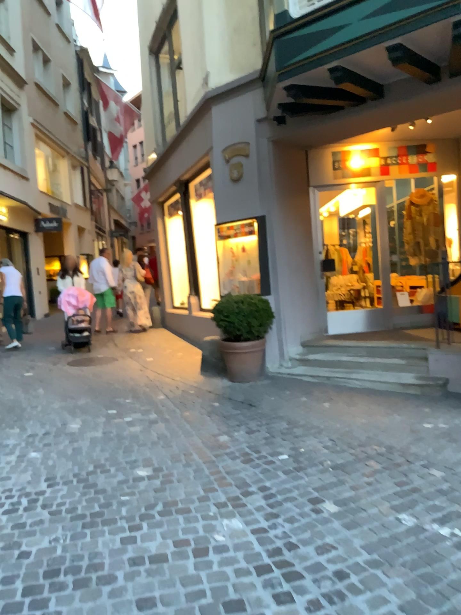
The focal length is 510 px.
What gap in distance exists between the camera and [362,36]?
4.25 m

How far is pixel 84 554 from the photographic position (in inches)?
96.3

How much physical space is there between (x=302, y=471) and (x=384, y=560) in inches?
40.5

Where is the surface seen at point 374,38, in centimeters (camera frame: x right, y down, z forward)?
(119, -215, 421)

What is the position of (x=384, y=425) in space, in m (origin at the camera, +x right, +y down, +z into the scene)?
(1.24, 0.99, 4.11)

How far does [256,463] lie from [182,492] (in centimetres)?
60

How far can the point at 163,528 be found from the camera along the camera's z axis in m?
2.65

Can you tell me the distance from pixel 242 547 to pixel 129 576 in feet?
1.75

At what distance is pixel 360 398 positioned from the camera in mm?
4996

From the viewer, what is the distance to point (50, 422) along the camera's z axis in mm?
4543

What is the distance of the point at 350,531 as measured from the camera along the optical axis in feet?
8.32

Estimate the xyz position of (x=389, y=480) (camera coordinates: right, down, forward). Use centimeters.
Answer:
(96, 108, 309)

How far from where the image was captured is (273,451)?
12.0 ft

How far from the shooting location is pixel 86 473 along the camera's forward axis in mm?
3404

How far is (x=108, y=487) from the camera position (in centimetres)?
317
